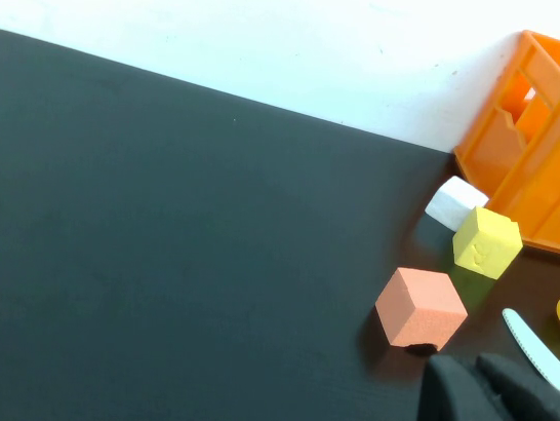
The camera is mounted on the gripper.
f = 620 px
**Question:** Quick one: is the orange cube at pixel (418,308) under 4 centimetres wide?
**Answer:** Nope

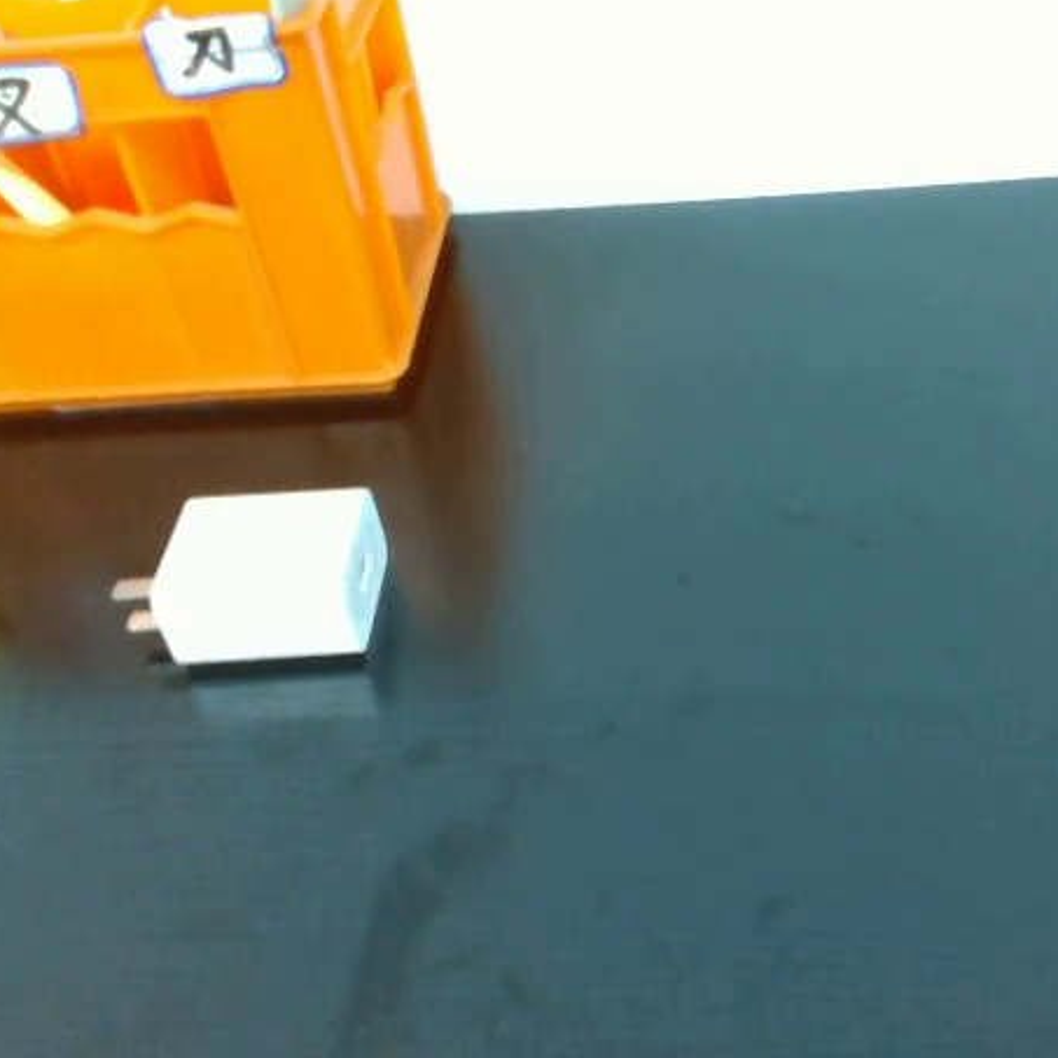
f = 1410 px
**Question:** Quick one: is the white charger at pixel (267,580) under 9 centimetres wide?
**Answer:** Yep

